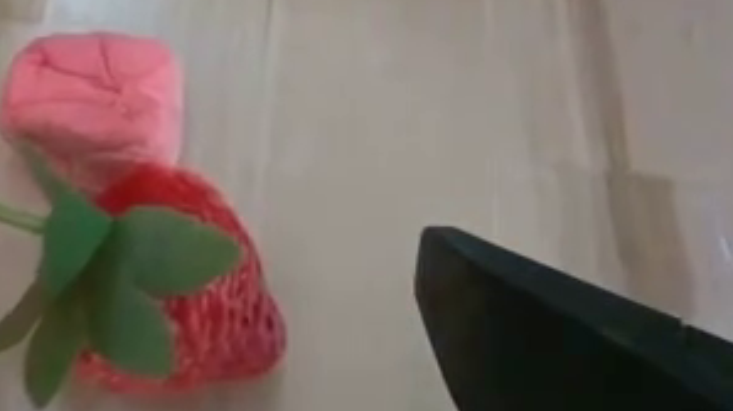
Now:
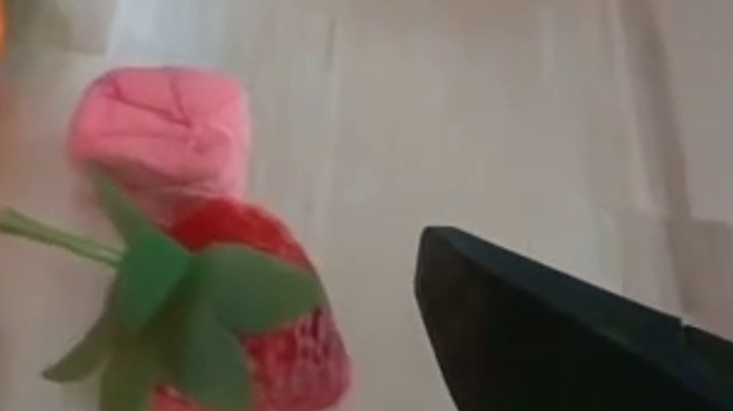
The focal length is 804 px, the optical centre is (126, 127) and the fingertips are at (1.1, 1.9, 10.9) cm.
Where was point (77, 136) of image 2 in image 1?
[6, 105]
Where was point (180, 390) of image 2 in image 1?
[104, 356]
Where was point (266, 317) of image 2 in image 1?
[186, 279]
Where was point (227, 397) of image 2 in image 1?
[149, 361]
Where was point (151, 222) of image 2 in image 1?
[76, 188]
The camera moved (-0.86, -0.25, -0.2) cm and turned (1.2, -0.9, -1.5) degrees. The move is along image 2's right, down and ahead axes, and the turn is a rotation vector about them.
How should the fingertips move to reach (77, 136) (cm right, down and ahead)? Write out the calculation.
Match in image 1: (6, 105)
Lens distortion: small
Corrected for the turn = (6, 105) rotated by (-1.2, 0.9, 1.5) degrees = (19, 119)
Shift in x = 19 − 77 = -58 px
Pixels from centre = 19 − 126 = -107 px
Depth = (focal length × move right − pixels from centre × move ahead) ÷ shift = (804 × (-0.86) − (-107) × (-0.2)) ÷ (-58) = (-691.44 − 21.4) ÷ (-58) = -712.84 ÷ (-58) = 12.3 cm
Right of the camera = (x − centre x) × depth ÷ focal length = (77 − 126) × 12.3 ÷ 804 = -0.7 cm
Down from the camera = (y − centre y) × depth ÷ focal length = (136 − 127) × 12.3 ÷ 804 = 0.1 cm
From the fingertips = (right, down, depth) − fingertips = (-0.7, 0.1, 12.3) − (1.1, 1.9, 10.9) = (-1.8, -1.8, 1.4) cm
Between the fingers? no
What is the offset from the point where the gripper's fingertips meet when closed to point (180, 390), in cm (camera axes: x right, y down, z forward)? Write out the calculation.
Match in image 1: (104, 356)
Lens distortion: small
Corrected for the turn = (104, 356) rotated by (-1.2, 0.9, 1.5) degrees = (110, 374)
Shift in x = 110 − 180 = -70 px
Pixels from centre = 110 − 126 = -16 px
Depth = (focal length × move right − pixels from centre × move ahead) ÷ shift = (804 × (-0.86) − (-16) × (-0.2)) ÷ (-70) = (-691.44 − 3.2) ÷ (-70) = -694.64 ÷ (-70) = 9.9 cm
Right of the camera = (x − centre x) × depth ÷ focal length = (180 − 126) × 9.9 ÷ 804 = 0.7 cm
Down from the camera = (y − centre y) × depth ÷ focal length = (390 − 127) × 9.9 ÷ 804 = 3.2 cm
From the fingertips = (right, down, depth) − fingertips = (0.7, 3.2, 9.9) − (1.1, 1.9, 10.9) = (-0.4, 1.3, -1.0) cm
Between the fingers? yes
